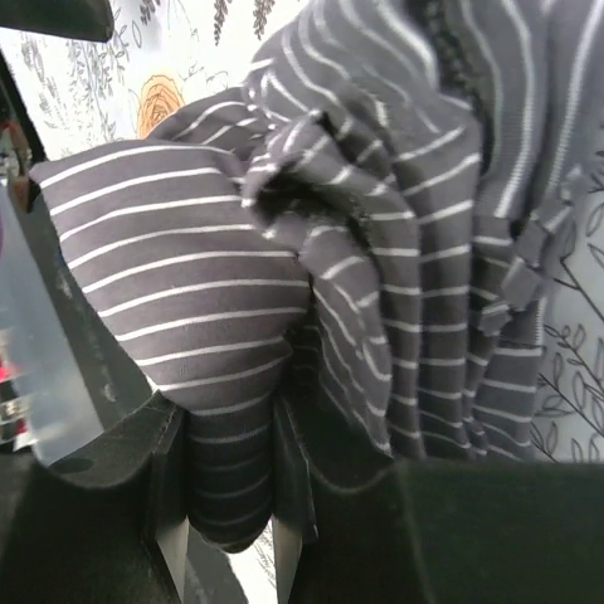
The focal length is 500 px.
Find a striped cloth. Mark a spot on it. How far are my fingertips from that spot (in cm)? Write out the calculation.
Where the fingertips would meet: pixel (233, 371), depth: about 14.9 cm
Striped cloth: pixel (395, 156), depth: about 8.8 cm
Forward = object depth - fingertip depth = 8.8 - 14.9 = -6.1 cm
Right of the fingertips: about 2.9 cm
Down from the fingertips: about -4.6 cm
Straight-line distance = sqrt(forward^2 + right^2 + down^2) = sqrt((-6.1)^2 + 2.9^2 + (-4.6)^2) = 8.2 cm
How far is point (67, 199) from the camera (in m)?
0.101
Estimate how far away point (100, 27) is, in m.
0.143
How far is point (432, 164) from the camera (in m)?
0.084
